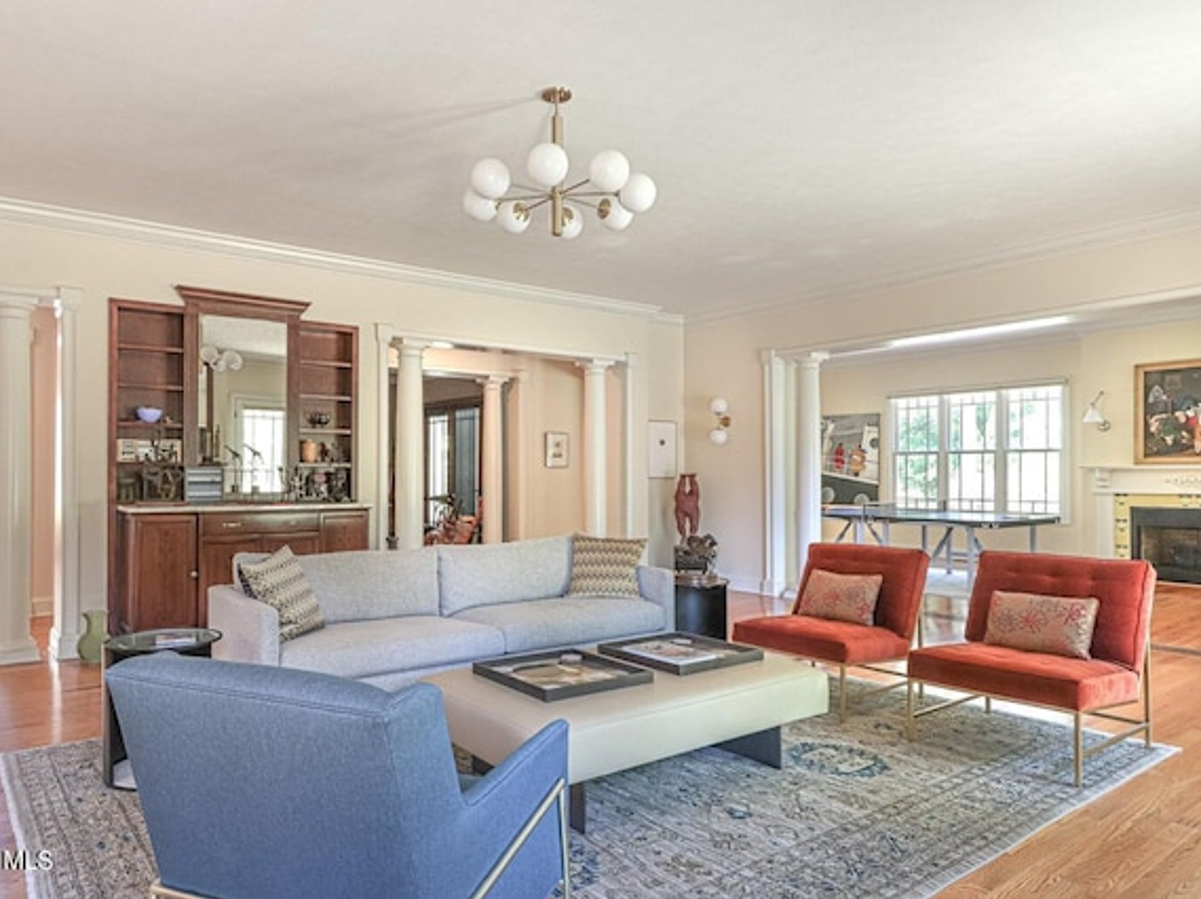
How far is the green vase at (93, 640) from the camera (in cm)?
506.6
